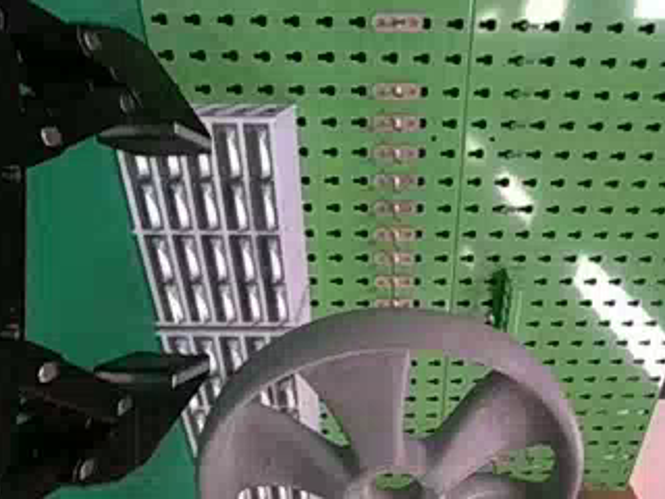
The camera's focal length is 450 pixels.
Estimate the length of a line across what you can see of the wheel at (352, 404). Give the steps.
True size ≈ 23.5 cm
Endpoints: (217, 404), (566, 404)
Apparent size = 566 − 217 = 349 px
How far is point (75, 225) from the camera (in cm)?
54.3
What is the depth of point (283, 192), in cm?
65.7
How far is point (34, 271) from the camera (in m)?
0.488
